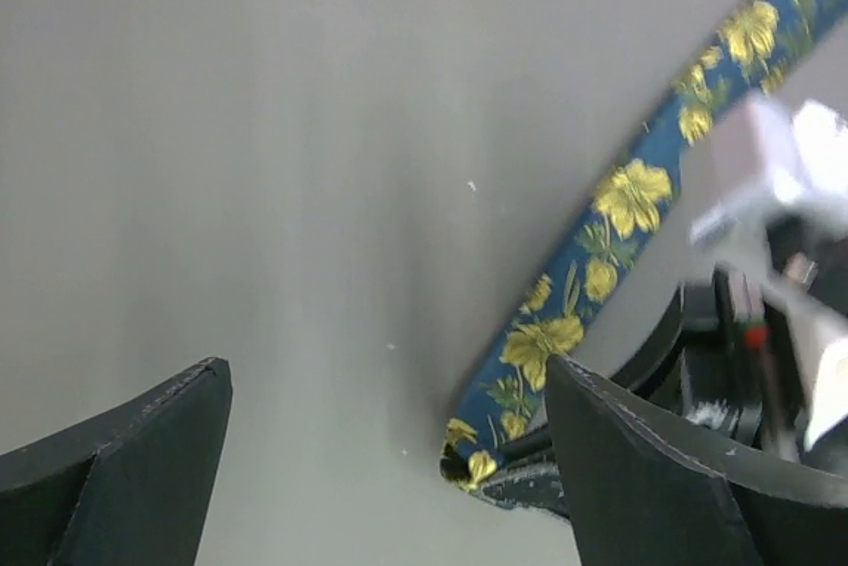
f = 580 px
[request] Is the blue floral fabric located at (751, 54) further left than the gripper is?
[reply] nope
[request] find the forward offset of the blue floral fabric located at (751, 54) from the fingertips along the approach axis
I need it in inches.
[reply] 9.3 in
